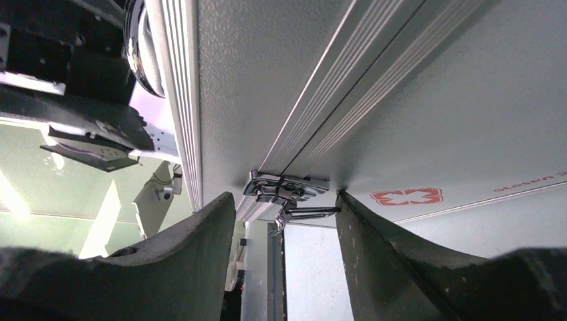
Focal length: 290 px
what depth is the metal latch at (287, 189) at -> roughly 134 mm
How do the spot at (537, 236) and the spot at (212, 236) compare, which is closer to the camera? -> the spot at (212, 236)
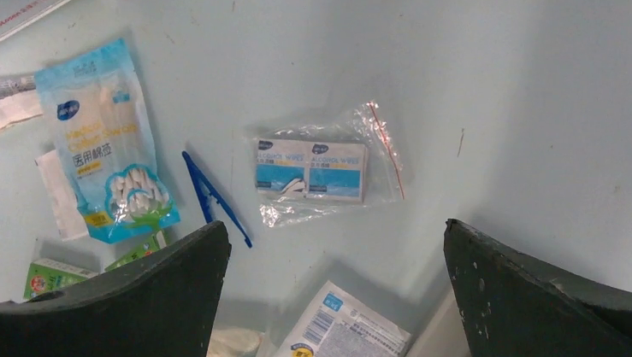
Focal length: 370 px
what depth is the blue swab packet at (108, 142) at -> roughly 343 mm
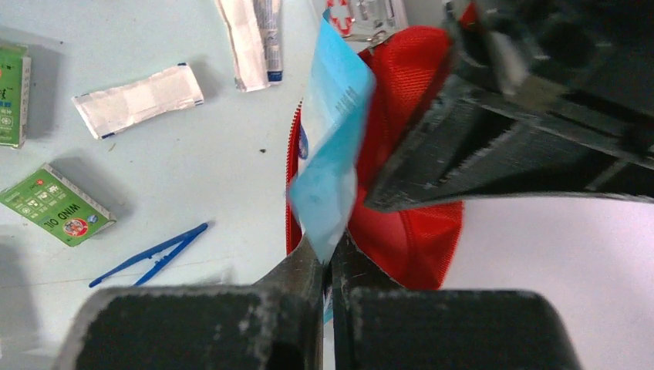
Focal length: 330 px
what depth is the red pouch at (409, 223) at -> roughly 163 mm
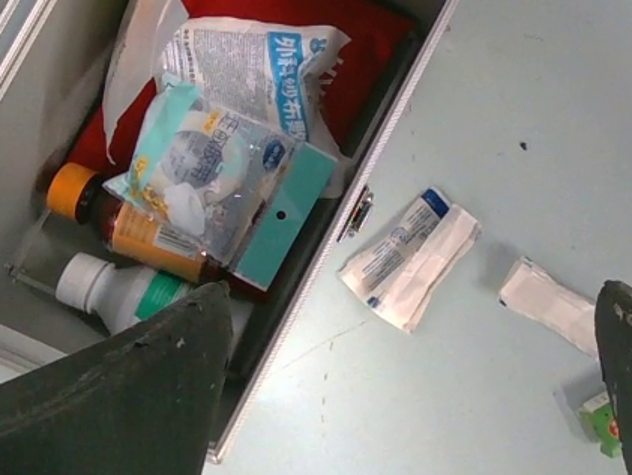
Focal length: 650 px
what depth is the white bottle at (114, 289) at -> roughly 370 mm
